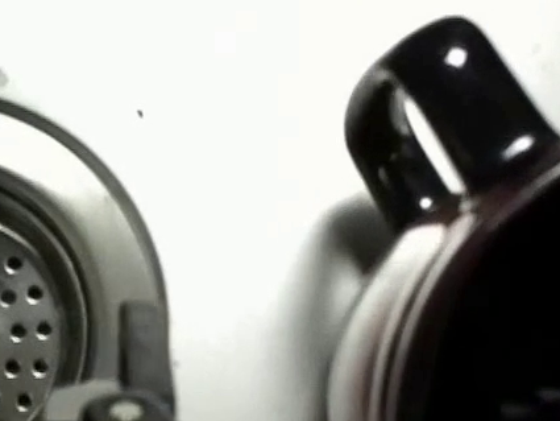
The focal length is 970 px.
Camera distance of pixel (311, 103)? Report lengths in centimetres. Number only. 26
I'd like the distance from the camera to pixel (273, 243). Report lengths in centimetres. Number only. 25
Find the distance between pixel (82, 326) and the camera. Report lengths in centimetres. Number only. 23
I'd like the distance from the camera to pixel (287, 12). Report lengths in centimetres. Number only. 26
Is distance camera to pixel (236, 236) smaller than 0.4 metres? yes
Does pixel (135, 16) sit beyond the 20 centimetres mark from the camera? yes
